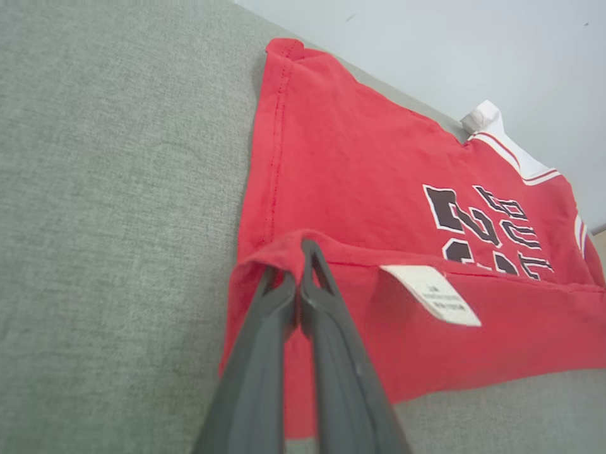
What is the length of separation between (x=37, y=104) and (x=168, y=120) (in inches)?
2.15

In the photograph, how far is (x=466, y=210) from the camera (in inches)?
10.77

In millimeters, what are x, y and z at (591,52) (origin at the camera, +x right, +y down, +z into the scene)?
(546, -332, 587)

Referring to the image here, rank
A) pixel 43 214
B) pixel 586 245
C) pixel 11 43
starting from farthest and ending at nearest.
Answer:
pixel 586 245
pixel 11 43
pixel 43 214

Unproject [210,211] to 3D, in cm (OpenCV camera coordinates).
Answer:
(-4.3, -0.7, 14.0)

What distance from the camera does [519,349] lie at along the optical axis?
0.213 m

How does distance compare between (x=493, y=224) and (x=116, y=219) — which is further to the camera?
(x=493, y=224)

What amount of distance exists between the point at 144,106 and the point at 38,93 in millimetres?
44

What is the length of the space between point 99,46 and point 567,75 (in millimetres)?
813

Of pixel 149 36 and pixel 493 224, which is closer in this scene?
pixel 149 36

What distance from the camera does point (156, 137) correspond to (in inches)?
5.70

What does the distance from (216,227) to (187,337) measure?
4.9 centimetres

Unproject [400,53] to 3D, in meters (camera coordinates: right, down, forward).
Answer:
(0.168, -0.301, 0.544)

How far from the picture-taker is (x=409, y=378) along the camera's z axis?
161mm

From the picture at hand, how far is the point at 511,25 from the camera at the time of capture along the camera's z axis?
531 mm

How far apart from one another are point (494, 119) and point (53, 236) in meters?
0.455

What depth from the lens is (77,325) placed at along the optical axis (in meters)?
0.095

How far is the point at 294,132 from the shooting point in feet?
0.652

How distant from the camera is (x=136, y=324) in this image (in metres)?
0.104

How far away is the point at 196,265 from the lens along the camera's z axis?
0.125 meters

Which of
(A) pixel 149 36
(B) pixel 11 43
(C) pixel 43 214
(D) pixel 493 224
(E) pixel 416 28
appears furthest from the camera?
(E) pixel 416 28

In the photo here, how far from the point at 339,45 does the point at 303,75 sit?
0.360 m

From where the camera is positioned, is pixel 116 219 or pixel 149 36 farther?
pixel 149 36
